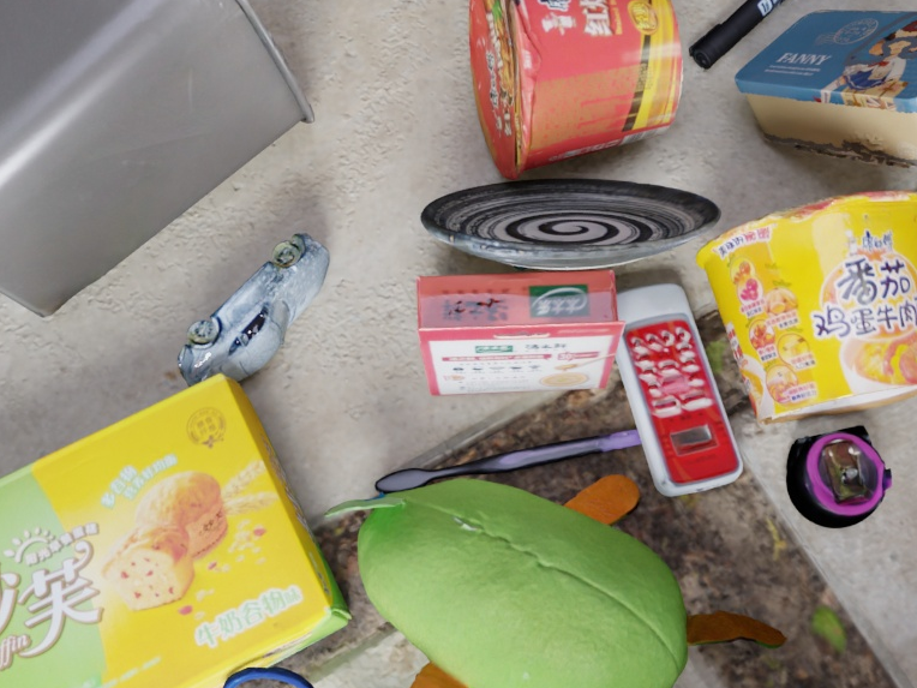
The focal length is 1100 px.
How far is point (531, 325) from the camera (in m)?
0.62
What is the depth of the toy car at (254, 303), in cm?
68.4
